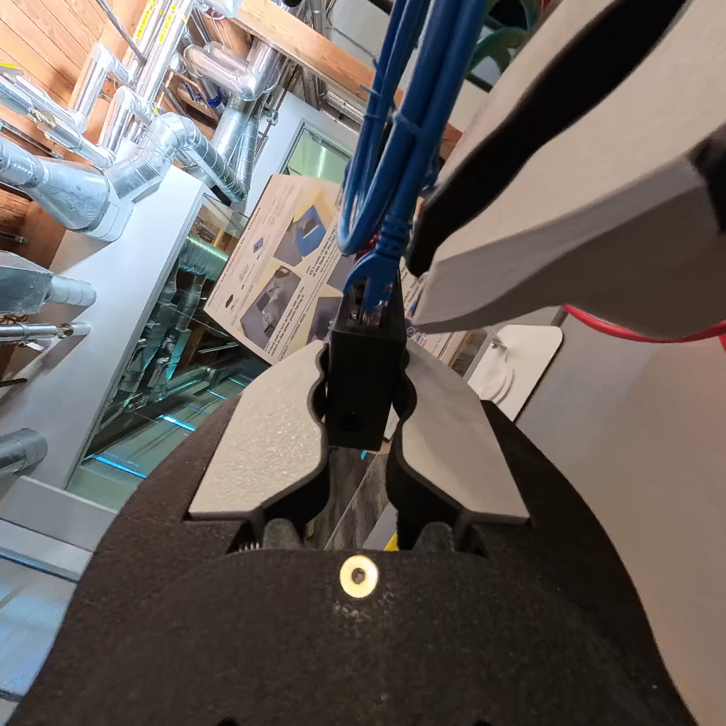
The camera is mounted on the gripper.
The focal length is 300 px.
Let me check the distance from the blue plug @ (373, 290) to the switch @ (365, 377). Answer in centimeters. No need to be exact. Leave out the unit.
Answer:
3
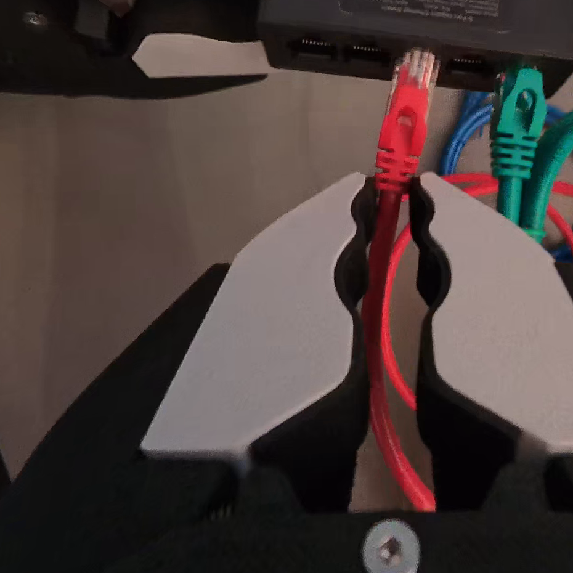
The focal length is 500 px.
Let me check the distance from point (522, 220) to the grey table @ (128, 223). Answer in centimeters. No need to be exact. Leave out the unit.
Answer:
29
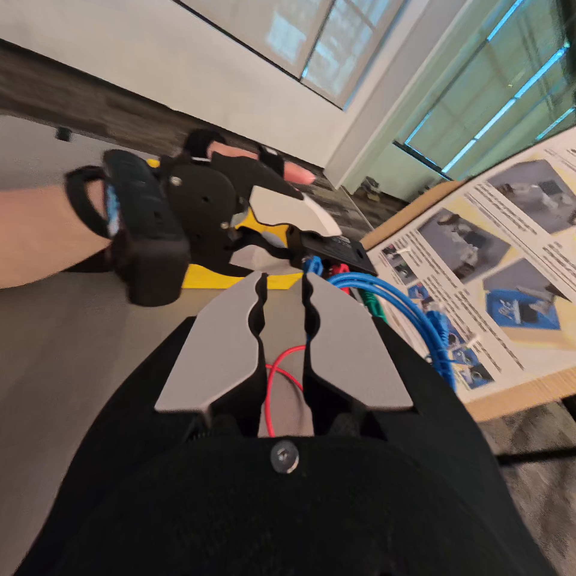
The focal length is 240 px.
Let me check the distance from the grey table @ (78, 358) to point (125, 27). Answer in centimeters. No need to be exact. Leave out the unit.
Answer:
276
